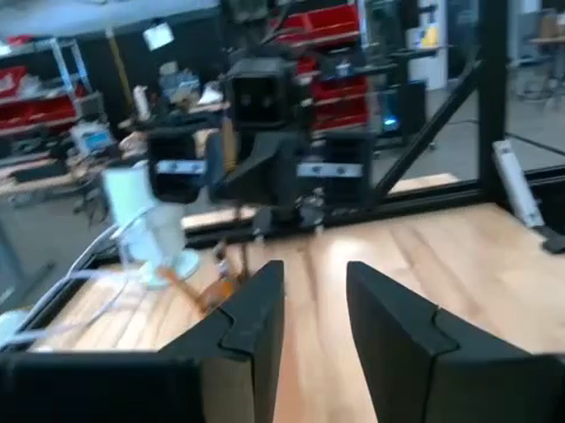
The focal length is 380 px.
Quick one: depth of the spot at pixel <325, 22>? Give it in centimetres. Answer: 393.6 centimetres.
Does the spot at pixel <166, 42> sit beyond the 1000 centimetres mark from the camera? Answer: No.
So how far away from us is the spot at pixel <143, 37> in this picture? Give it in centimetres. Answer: 439.3 centimetres.
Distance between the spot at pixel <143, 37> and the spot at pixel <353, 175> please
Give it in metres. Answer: 4.851 metres.
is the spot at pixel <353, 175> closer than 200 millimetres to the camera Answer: No.
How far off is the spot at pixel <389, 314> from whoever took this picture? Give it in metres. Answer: 0.072 metres.
